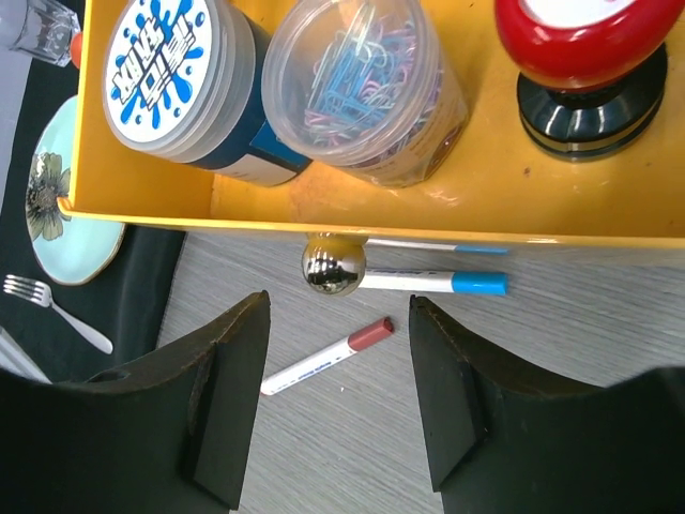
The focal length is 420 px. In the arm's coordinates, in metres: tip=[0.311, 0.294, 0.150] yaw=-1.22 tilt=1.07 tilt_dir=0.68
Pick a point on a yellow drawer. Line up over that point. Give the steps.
Yellow drawer: pixel (498, 193)
Spot straight below the gripper: (336, 307)
Gap right in the image ≈ 0.051 m
Gap up in the image ≈ 0.042 m
Image right, in the arm's axes = (cos(yaw), sin(yaw)) = (cos(-1.22), sin(-1.22)) = (0.344, -0.939)
Image up, in the arm's axes = (-sin(yaw), cos(yaw)) = (0.939, 0.344)
Move = gap right × image right + gap up × image up = 0.051 × (0.344, -0.939) + 0.042 × (0.939, 0.344) = (0.057, -0.033) m
Goal = tip + move = (0.311, 0.294) + (0.057, -0.033) = (0.368, 0.261) m
Distance to move = √(0.057² + (-0.033)²) = 0.066 m
Lined up to begin with (within 0.02 m)? 0.066 ≥ 0.02, so no
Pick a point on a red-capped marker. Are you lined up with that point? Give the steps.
Red-capped marker: pixel (340, 350)
Spot straight below the gripper: (336, 307)
Gap right in the image ≈ -0.071 m
Gap up in the image ≈ -0.032 m
Image right, in the arm's axes = (cos(yaw), sin(yaw)) = (cos(-1.22), sin(-1.22)) = (0.344, -0.939)
Image up, in the arm's axes = (-sin(yaw), cos(yaw)) = (0.939, 0.344)
Move = gap right × image right + gap up × image up = -0.071 × (0.344, -0.939) + (-0.032) × (0.939, 0.344) = (-0.054, 0.056) m
Goal = tip + move = (0.311, 0.294) + (-0.054, 0.056) = (0.257, 0.350) m
Distance to move = √((-0.054)² + 0.056²) = 0.078 m
Lined up (within 0.02 m)? 0.078 ≥ 0.02, so no
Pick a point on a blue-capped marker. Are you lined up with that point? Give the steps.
Blue-capped marker: pixel (467, 283)
Spot straight below the gripper: (336, 307)
Gap right in the image ≈ 0.015 m
Gap up in the image ≈ 0.013 m
Image right, in the arm's axes = (cos(yaw), sin(yaw)) = (cos(-1.22), sin(-1.22)) = (0.344, -0.939)
Image up, in the arm's axes = (-sin(yaw), cos(yaw)) = (0.939, 0.344)
Move = gap right × image right + gap up × image up = 0.015 × (0.344, -0.939) + 0.013 × (0.939, 0.344) = (0.017, -0.010) m
Goal = tip + move = (0.311, 0.294) + (0.017, -0.010) = (0.328, 0.284) m
Distance to move = √(0.017² + (-0.010)²) = 0.01972 m
Lined up (within 0.02 m)? 0.01972 < 0.02, so yes
